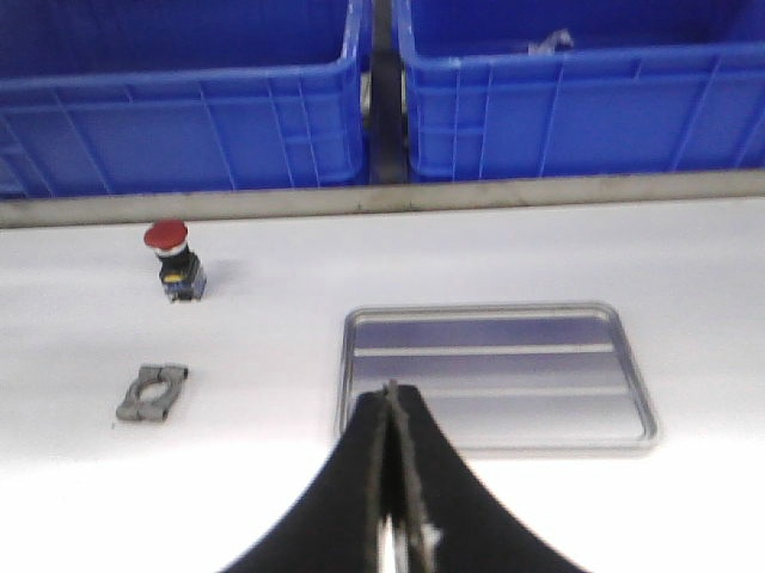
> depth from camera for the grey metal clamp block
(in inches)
18.2 inches
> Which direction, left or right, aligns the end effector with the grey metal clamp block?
left
